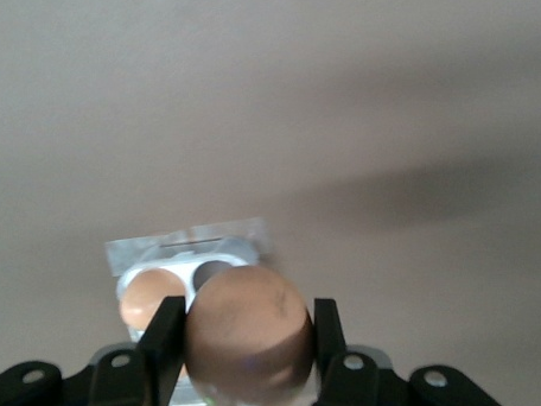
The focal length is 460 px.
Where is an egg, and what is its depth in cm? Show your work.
Location: (142, 297)
Edge pixels: (122, 318), (173, 273)
Span in pixels = √((173 − 122)² + (318 − 273)²) = 68 px
Actual span ≈ 4.4 cm
Depth = focal length × actual span / span in pixels = 460 × 4.4 / 68 = 29.8 cm
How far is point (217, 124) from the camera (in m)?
0.328
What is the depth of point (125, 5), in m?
0.311
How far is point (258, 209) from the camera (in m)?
0.344
